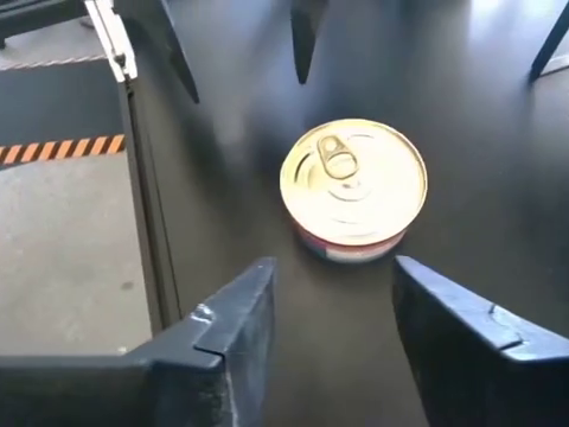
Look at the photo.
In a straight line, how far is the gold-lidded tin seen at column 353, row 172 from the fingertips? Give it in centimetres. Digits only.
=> 13.3
